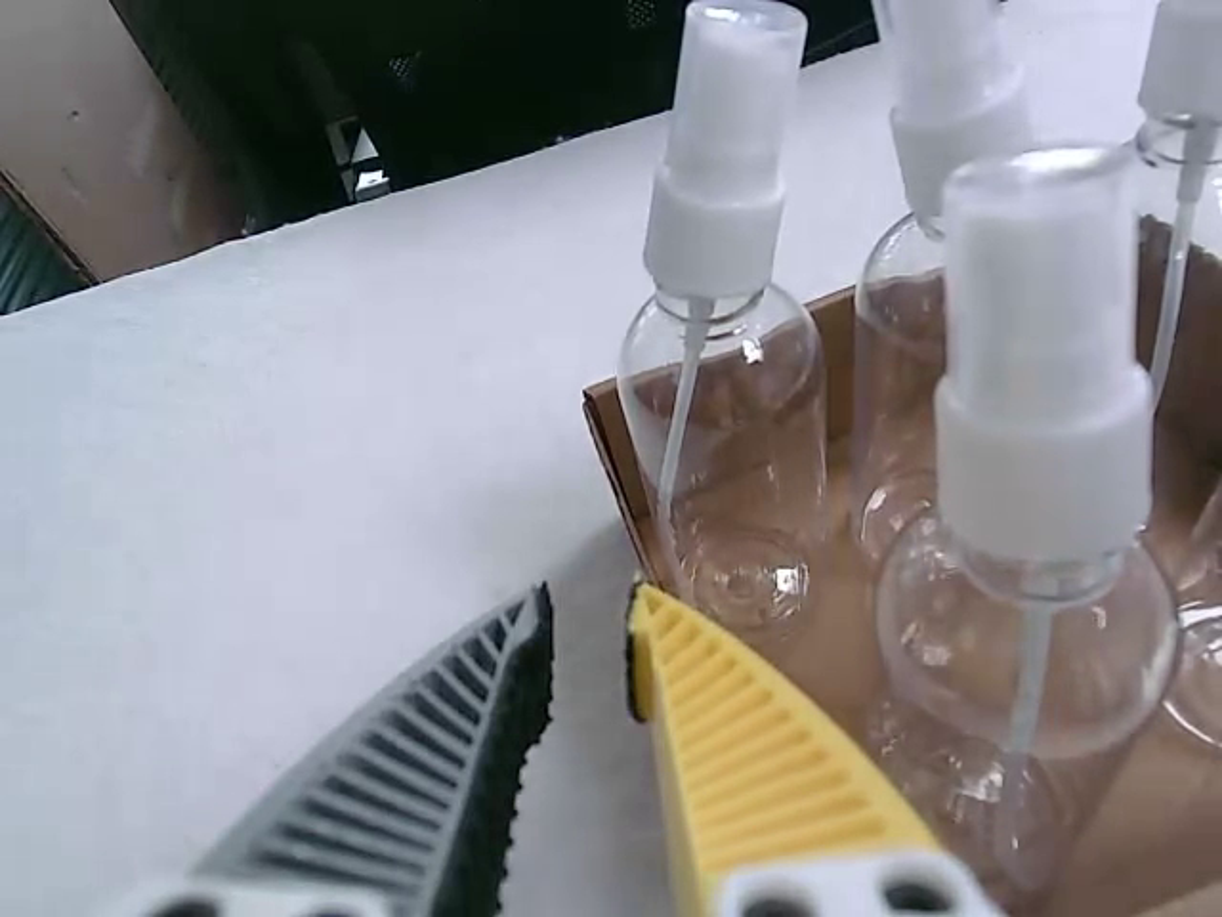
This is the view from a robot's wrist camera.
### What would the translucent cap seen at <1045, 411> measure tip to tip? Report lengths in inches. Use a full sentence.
The actual length of the translucent cap seen at <1045, 411> is close to 1.7 in.

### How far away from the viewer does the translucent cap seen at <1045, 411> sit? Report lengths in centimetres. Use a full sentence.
The distance between the lens and the translucent cap seen at <1045, 411> is 9.1 cm.

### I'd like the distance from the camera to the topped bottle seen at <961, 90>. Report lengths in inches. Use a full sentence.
From the viewpoint of this photo, the topped bottle seen at <961, 90> is 5.4 in away.

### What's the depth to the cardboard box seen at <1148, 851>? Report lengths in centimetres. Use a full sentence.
The cardboard box seen at <1148, 851> sits 17.7 cm from the camera.

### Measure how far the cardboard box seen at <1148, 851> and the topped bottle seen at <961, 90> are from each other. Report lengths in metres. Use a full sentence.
The cardboard box seen at <1148, 851> and the topped bottle seen at <961, 90> sit about 0.154 m from each other.

